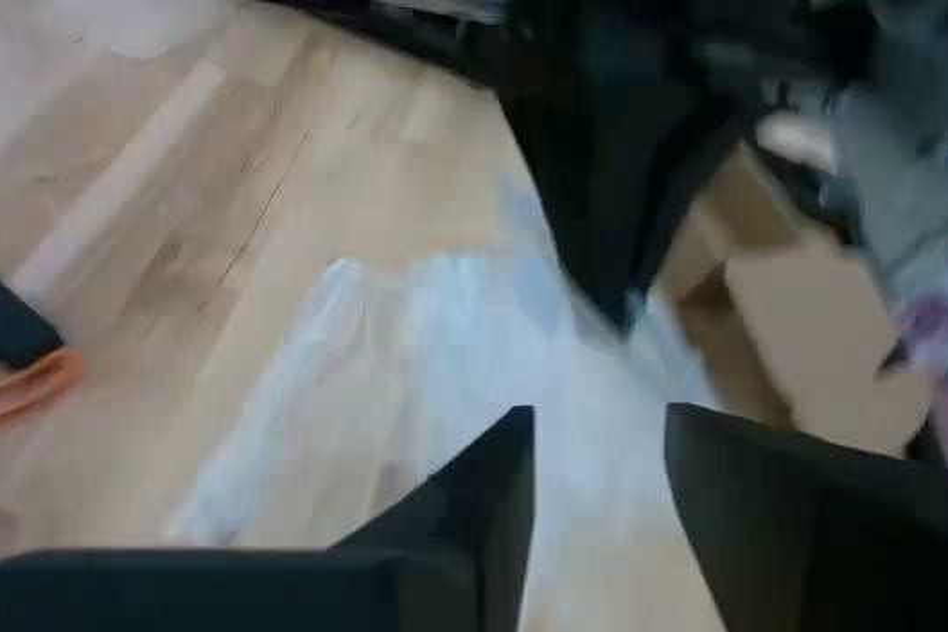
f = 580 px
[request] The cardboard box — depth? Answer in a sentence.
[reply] The cardboard box sits about 38.4 centimeters away.
